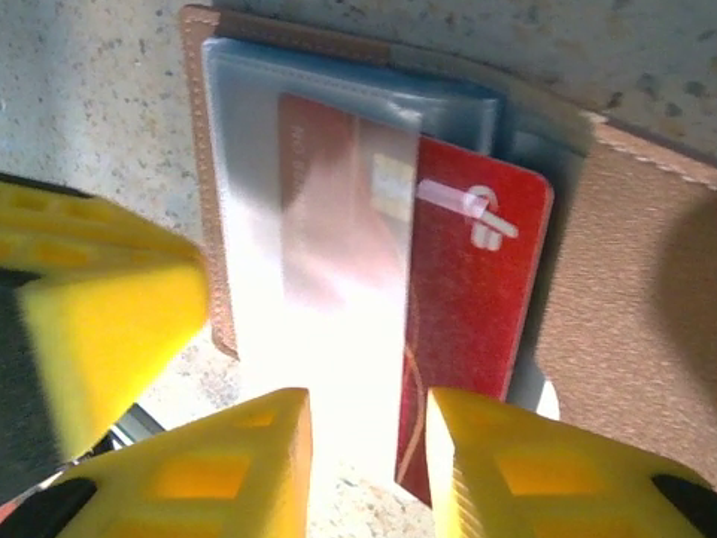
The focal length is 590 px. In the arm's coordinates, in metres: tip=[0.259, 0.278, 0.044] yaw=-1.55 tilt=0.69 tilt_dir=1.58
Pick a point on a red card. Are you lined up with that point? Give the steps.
Red card: at (470, 283)
Spot straight below the gripper: (446, 343)
Gap right in the picture ≈ 0.004 m
Gap up in the picture ≈ 0.015 m
Picture right, in the arm's axes = (cos(yaw), sin(yaw)) = (cos(-1.55), sin(-1.55)) = (0.021, -1.000)
Picture up, in the arm's axes = (-sin(yaw), cos(yaw)) = (1.000, 0.021)
Move = gap right × picture right + gap up × picture up = 0.004 × (0.021, -1.000) + 0.015 × (1.000, 0.021) = (0.015, -0.004) m
Goal = tip + move = (0.259, 0.278) + (0.015, -0.004) = (0.274, 0.274) m
Length of the move = √(0.015² + (-0.004)²) = 0.016 m
Lined up (within 0.02 m)? 0.016 < 0.02, so yes
